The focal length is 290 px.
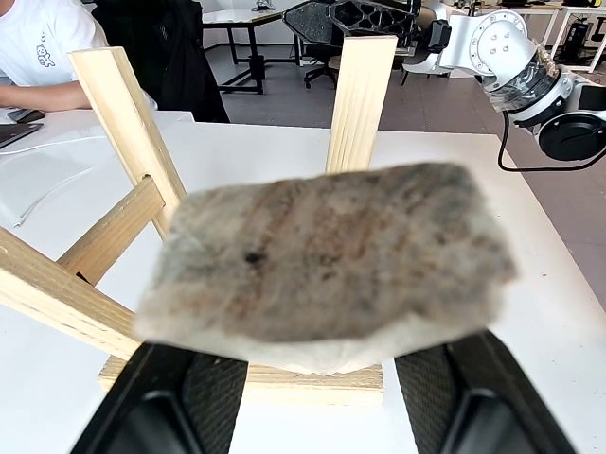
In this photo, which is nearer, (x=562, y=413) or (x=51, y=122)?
(x=562, y=413)

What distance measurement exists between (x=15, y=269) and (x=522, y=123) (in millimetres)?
427

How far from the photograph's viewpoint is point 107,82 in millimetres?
170

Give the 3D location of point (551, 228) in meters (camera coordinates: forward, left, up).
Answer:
(0.395, -0.327, 0.023)

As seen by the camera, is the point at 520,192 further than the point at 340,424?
Yes

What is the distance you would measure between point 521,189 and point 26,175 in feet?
2.930

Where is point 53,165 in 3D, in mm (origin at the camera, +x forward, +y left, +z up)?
(579, 524, 161)

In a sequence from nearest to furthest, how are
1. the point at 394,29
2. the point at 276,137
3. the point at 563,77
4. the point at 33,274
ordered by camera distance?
the point at 33,274, the point at 394,29, the point at 563,77, the point at 276,137

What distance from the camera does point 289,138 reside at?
621mm

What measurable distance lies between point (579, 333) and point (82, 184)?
0.741 meters

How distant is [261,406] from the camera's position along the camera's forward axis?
233mm

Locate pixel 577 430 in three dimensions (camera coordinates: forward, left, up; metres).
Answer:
(0.217, -0.204, -0.144)

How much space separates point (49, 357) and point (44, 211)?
0.992 feet

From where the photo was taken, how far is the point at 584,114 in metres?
0.282

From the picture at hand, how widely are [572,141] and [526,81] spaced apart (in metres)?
0.081

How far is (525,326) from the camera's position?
0.944 feet

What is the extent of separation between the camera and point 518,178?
1.585 ft

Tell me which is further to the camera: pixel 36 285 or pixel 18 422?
pixel 18 422

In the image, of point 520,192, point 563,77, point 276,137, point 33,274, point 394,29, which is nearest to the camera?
point 33,274

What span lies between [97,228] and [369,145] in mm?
167

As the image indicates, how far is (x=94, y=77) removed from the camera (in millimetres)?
163

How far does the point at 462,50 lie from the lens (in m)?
0.282

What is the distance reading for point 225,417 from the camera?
0.072 meters
